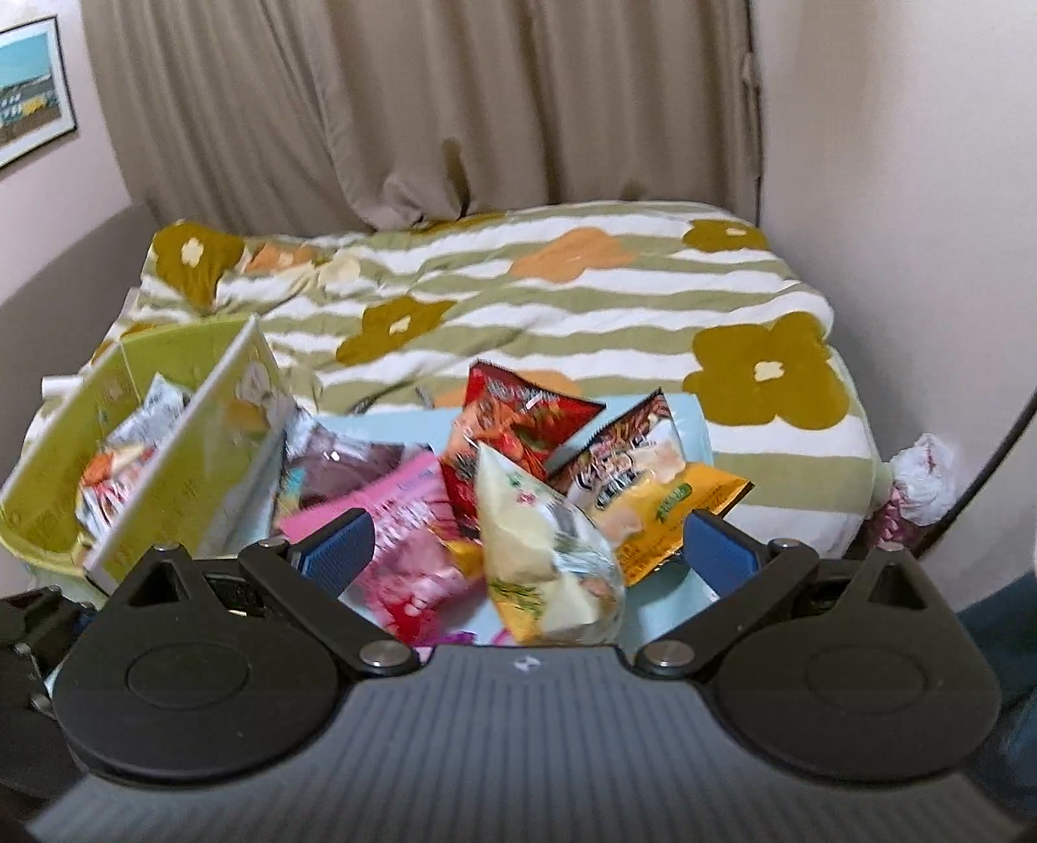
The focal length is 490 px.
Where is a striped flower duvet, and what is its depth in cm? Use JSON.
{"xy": [583, 311], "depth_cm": 89.4}
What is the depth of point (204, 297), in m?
1.11
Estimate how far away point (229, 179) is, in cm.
132.2
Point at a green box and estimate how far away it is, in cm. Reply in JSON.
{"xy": [174, 447], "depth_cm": 29.8}
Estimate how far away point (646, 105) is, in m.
1.16
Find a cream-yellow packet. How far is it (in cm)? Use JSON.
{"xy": [544, 552], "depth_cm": 21.3}
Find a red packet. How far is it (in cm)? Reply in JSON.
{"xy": [511, 422], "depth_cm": 33.5}
